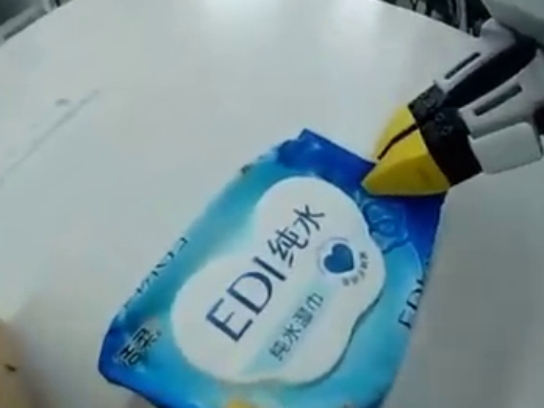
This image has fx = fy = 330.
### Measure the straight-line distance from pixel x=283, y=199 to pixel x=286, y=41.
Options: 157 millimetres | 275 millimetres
275 millimetres

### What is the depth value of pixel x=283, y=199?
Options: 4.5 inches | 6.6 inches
6.6 inches

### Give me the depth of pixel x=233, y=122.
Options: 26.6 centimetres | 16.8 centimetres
26.6 centimetres

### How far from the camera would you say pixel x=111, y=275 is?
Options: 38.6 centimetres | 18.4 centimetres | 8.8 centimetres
18.4 centimetres

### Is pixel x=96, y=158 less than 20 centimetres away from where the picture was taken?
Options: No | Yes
No

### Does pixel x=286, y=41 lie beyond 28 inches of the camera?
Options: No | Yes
No

